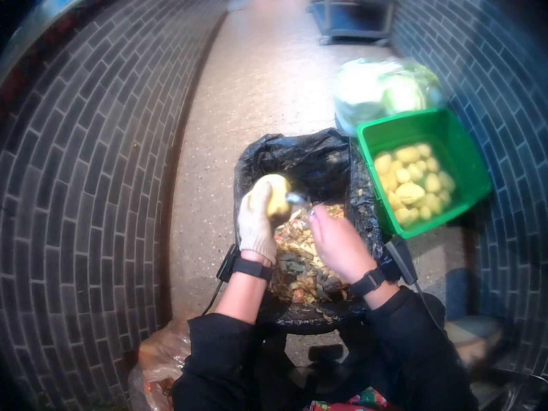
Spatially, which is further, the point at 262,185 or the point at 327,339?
the point at 327,339

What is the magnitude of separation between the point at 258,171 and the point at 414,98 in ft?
2.216

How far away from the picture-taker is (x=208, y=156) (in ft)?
3.407

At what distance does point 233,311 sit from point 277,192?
206 mm

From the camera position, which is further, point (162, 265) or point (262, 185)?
point (162, 265)

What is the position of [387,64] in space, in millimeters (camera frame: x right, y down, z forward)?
(456, -582, 623)

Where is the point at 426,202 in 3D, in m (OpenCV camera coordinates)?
(0.590, -0.012, 0.662)

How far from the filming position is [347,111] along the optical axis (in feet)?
2.470

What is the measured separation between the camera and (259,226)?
1.053 ft

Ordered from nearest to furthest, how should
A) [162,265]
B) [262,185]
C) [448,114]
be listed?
[262,185]
[448,114]
[162,265]

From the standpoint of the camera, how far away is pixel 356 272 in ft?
0.842

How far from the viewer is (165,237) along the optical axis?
919 mm

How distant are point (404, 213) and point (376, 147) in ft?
0.944

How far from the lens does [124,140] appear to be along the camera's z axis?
0.647 meters

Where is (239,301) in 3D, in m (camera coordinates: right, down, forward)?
(-0.055, 0.148, 0.298)

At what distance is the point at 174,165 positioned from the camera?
1020 mm

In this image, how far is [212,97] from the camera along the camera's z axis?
116.8cm

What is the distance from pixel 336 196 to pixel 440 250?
0.535 metres

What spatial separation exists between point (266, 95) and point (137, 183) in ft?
2.736

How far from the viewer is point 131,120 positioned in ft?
2.213

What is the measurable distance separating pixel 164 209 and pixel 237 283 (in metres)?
0.815

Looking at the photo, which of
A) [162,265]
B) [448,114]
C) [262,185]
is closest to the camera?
[262,185]
